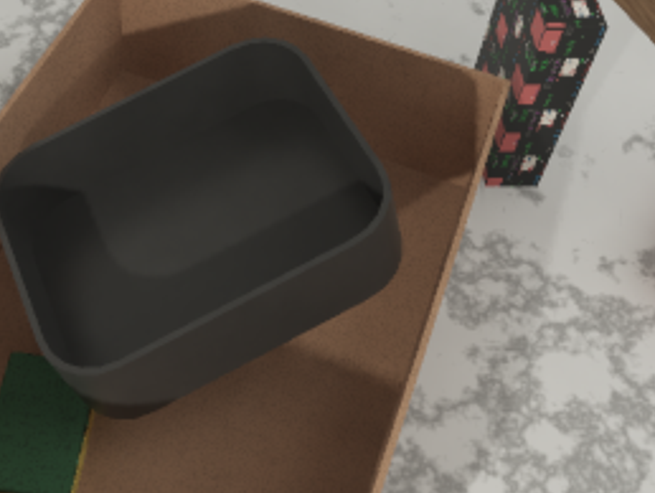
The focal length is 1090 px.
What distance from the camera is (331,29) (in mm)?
763

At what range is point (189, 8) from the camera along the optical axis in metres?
0.792

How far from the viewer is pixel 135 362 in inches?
23.68

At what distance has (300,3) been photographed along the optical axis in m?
0.947

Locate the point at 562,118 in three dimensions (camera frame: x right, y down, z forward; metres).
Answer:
(0.168, -0.093, 0.794)

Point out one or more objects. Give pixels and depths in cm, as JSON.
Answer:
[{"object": "bin", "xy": [194, 227], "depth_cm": 71.0}, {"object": "sponge", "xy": [34, 440], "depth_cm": 65.1}]

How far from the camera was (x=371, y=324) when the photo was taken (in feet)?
2.509

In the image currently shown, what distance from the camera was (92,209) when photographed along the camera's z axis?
0.730m

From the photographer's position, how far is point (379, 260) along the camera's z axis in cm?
64.3

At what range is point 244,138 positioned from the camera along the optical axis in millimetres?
740
